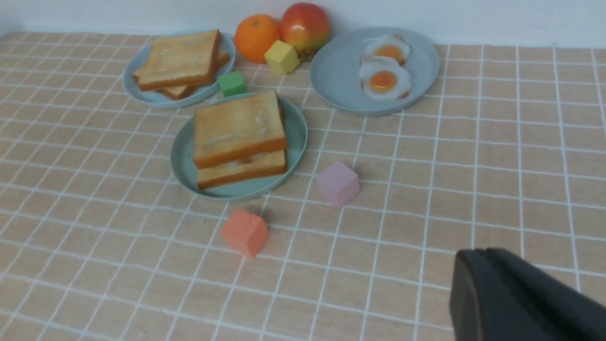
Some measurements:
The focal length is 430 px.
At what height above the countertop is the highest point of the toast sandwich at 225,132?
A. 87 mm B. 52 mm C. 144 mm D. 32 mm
B
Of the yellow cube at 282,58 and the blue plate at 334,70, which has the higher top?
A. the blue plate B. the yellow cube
B
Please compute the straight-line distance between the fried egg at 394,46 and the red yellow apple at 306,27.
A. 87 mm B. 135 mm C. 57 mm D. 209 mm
B
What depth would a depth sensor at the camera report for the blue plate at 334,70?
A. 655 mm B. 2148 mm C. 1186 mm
A
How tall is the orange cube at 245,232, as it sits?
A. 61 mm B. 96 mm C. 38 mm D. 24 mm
C
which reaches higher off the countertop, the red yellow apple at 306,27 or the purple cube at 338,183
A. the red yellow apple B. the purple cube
A
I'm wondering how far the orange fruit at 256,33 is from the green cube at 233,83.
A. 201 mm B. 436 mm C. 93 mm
C
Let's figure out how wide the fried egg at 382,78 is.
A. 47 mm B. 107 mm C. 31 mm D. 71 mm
D
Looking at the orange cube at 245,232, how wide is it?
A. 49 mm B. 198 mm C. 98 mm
A
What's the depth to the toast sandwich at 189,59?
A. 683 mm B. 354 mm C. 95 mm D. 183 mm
A
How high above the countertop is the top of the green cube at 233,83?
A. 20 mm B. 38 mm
B
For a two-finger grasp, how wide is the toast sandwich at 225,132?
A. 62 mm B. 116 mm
B
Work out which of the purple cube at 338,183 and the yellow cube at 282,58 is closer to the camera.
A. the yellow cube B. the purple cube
B
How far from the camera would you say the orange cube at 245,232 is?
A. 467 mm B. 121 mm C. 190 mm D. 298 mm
A
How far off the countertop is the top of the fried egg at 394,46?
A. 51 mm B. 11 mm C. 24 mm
C
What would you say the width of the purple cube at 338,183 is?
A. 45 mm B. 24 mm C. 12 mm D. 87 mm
A
